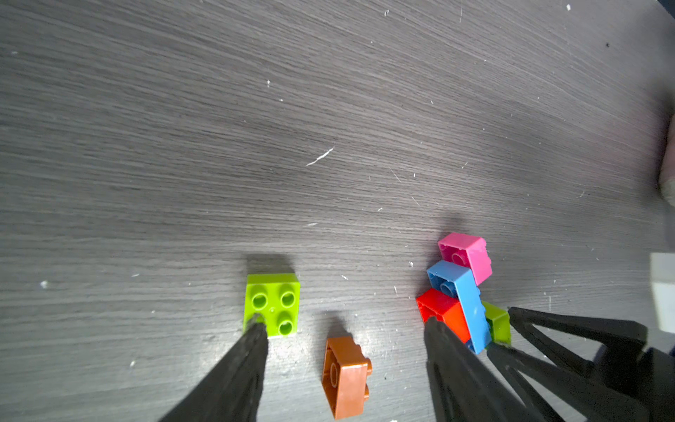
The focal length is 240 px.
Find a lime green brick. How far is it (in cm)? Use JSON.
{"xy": [272, 291], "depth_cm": 13.7}
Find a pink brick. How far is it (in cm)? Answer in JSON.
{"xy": [462, 248], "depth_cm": 18.6}
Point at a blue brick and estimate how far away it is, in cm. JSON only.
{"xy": [451, 279], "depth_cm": 17.9}
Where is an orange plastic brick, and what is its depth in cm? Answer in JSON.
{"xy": [348, 368], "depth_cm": 14.3}
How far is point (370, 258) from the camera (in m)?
0.186
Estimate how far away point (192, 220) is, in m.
0.141
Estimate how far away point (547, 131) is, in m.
0.269
